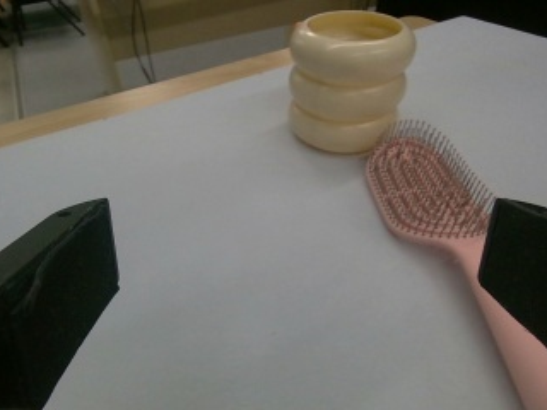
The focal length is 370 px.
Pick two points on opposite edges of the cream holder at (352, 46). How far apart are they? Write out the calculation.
True span: about 9.8 cm
Edges: (289, 79), (405, 84)
Span in the image = sqrt((405 - 289)^2 + (84 - 79)^2) = 116 px
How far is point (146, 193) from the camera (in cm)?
31.1
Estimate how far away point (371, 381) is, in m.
0.193
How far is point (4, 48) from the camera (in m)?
2.700
